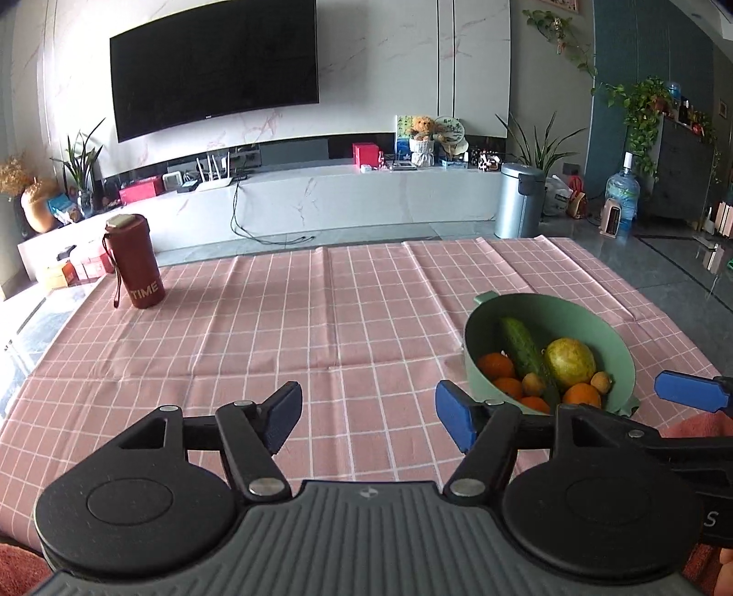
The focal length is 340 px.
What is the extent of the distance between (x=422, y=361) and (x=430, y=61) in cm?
194.3

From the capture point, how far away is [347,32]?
1.448m

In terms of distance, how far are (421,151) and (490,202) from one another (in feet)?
1.697

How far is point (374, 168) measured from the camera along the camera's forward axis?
1.782 meters

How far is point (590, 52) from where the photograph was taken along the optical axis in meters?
1.564

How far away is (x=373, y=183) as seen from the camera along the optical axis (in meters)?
1.759

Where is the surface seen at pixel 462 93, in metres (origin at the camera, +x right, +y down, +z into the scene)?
(0.572, -1.294, 1.743)

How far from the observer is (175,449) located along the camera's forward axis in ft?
0.223

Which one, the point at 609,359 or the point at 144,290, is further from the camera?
the point at 144,290

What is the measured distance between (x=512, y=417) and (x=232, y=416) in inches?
3.15

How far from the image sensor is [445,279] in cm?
58.4

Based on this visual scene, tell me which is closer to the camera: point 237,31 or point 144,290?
point 144,290

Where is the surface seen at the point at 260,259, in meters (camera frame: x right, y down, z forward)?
(-0.218, -0.094, 0.665)

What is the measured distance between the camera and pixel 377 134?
187.0 centimetres

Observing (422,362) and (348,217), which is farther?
(348,217)

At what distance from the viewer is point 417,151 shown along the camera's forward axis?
1816mm

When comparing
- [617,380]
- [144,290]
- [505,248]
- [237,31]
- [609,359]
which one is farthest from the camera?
[237,31]

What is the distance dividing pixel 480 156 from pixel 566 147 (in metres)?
0.816

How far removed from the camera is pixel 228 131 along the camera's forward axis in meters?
1.672

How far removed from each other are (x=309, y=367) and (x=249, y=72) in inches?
68.44

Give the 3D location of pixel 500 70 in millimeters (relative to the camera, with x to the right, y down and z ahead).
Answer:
(832, -1486, 1665)

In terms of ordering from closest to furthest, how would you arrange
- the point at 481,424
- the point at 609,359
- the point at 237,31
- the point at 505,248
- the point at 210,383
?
1. the point at 481,424
2. the point at 609,359
3. the point at 210,383
4. the point at 505,248
5. the point at 237,31

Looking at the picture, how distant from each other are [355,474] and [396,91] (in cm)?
199.2
